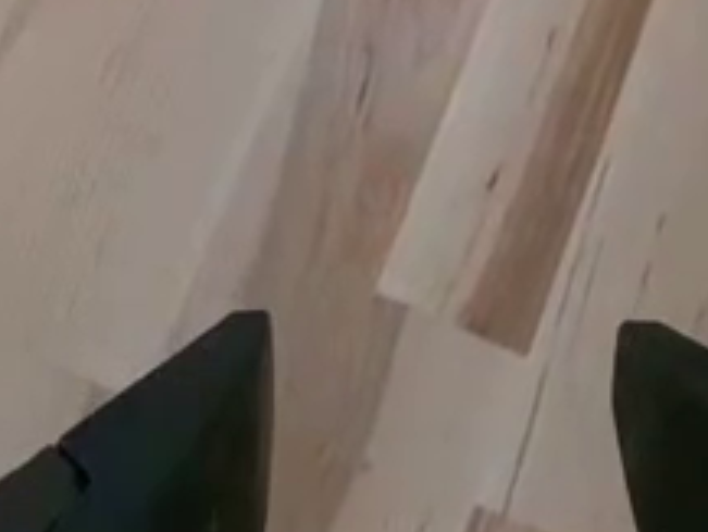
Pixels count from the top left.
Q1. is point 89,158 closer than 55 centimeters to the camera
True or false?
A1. true

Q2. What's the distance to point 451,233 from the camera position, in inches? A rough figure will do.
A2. Somewhere near 11 inches.

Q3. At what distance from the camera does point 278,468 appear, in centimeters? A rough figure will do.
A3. Looks like 27 centimeters.

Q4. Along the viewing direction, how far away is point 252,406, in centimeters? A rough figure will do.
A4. Depth: 10 centimeters.

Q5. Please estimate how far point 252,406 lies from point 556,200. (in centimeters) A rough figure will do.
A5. Around 20 centimeters.

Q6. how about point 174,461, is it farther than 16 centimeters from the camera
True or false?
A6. false

